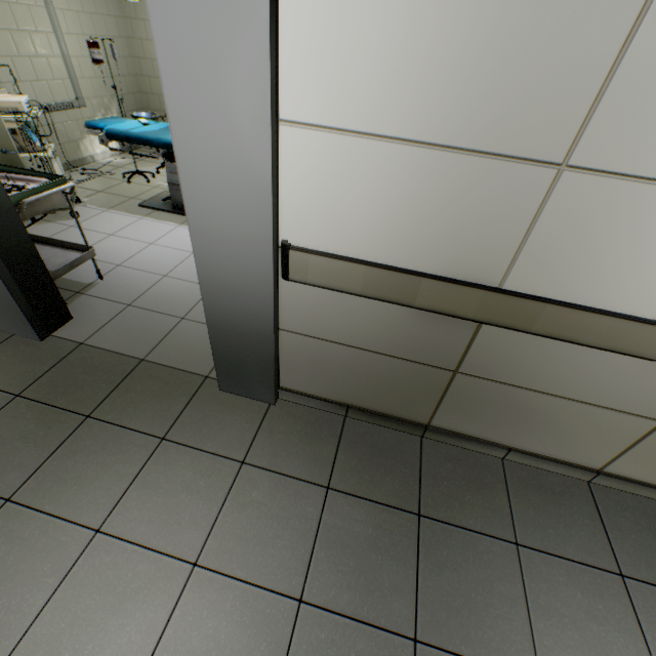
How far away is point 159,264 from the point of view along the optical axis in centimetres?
330

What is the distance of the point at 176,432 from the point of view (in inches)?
77.4

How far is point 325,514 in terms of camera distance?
170 cm

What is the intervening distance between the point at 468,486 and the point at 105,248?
3.92 metres

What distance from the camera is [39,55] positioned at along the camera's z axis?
4320mm

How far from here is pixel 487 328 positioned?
1511 millimetres

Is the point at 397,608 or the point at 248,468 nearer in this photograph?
the point at 397,608

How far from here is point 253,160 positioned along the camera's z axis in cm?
122

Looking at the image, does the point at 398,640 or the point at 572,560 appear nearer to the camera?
the point at 398,640

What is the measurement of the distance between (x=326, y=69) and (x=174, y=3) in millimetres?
483

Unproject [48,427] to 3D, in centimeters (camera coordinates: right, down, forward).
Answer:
(-163, 58, 191)

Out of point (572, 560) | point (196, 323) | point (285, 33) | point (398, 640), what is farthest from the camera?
point (196, 323)

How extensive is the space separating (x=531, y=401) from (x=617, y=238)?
2.95 ft

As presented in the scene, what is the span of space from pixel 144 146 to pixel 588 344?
4.39 meters

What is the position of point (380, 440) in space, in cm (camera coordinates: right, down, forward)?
(33, 70, 205)

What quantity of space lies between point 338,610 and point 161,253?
3.39 m

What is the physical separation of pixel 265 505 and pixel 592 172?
1958 mm

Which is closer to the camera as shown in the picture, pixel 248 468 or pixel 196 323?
pixel 248 468

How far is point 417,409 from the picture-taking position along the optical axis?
1.97 metres

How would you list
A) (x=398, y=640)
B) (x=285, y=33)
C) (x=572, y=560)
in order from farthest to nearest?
(x=572, y=560)
(x=398, y=640)
(x=285, y=33)

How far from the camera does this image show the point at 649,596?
157 cm

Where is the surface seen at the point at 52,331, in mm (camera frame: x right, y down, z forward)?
(-2067, 27, 2463)

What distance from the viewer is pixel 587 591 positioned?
155 cm
